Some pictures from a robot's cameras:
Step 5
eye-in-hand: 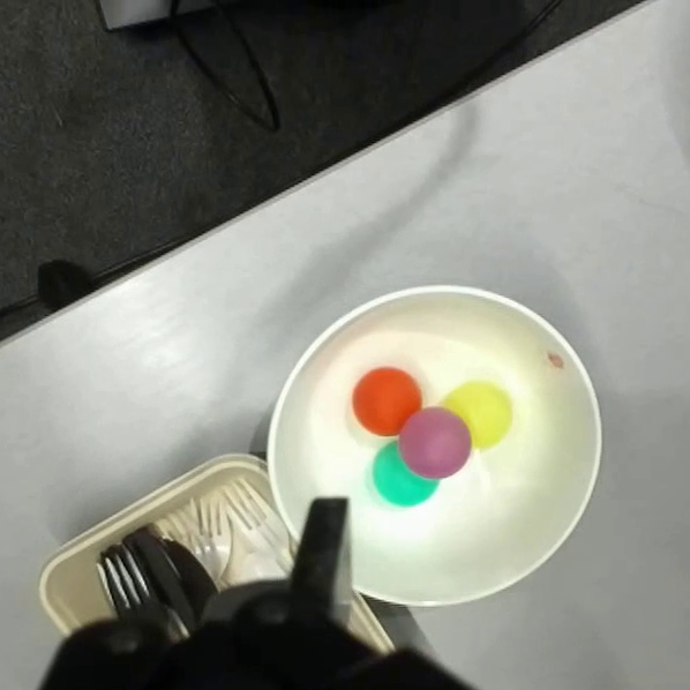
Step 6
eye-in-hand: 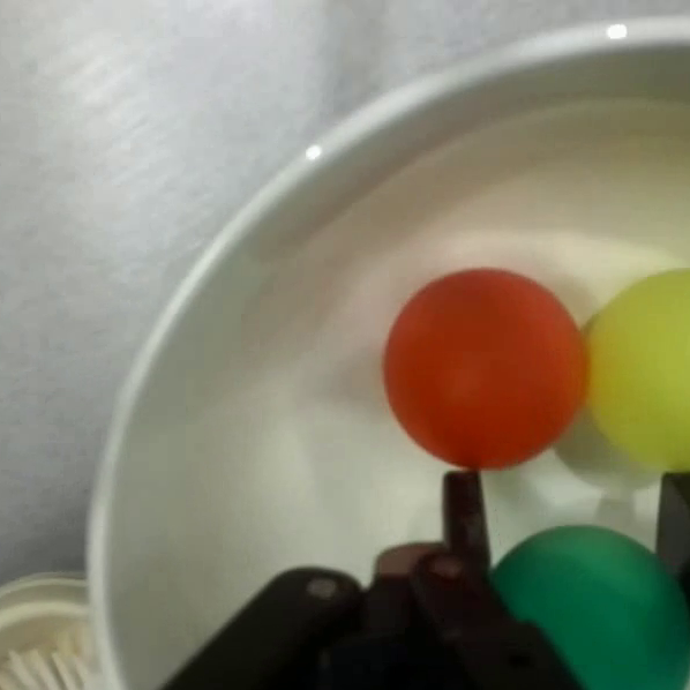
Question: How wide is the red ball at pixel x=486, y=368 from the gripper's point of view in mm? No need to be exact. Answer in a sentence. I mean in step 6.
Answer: To fit around the red ball at pixel x=486, y=368, the fingers should spread 41 millimetres.

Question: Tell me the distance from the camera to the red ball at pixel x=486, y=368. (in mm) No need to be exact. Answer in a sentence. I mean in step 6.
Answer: The red ball at pixel x=486, y=368 lies at roughly 163 millimetres from the camera.

